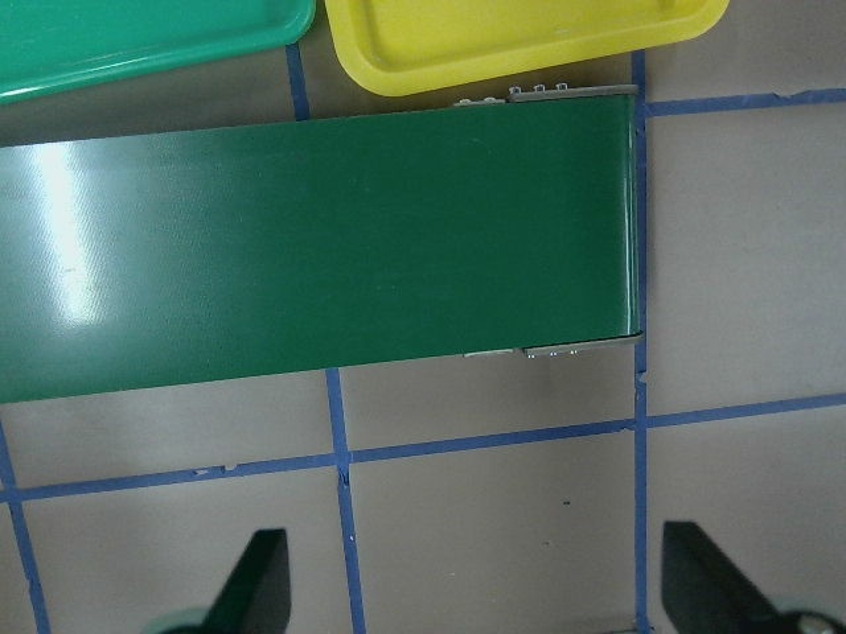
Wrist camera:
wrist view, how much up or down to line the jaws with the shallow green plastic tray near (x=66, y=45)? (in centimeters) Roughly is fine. Up by 21 cm.
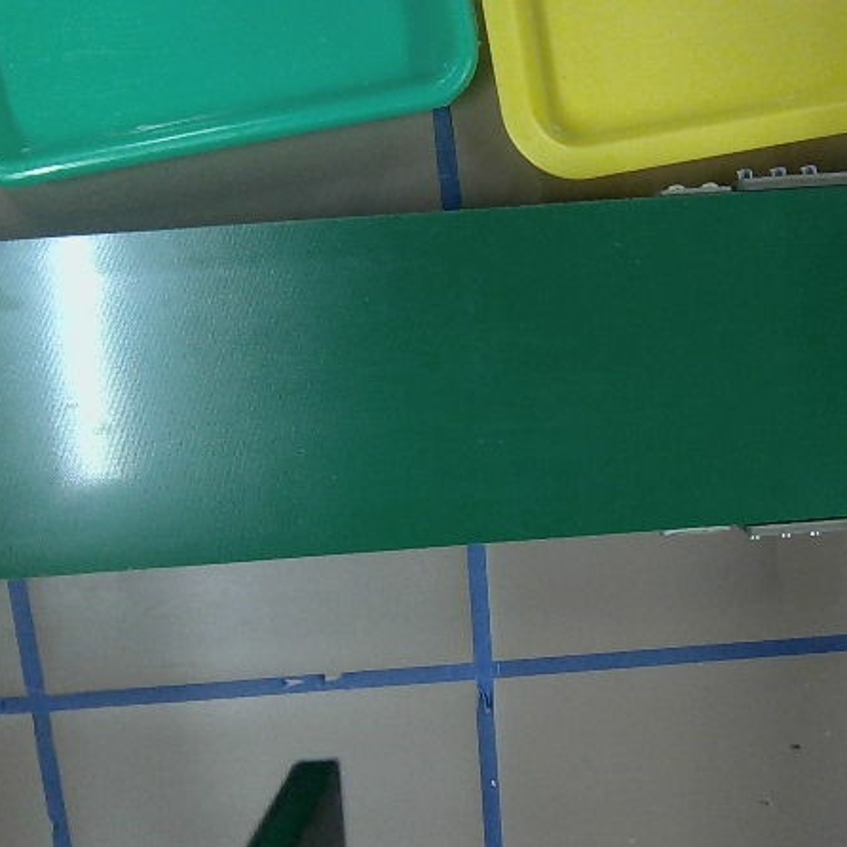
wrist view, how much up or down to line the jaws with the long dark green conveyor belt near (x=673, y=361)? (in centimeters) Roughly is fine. Up by 7 cm.
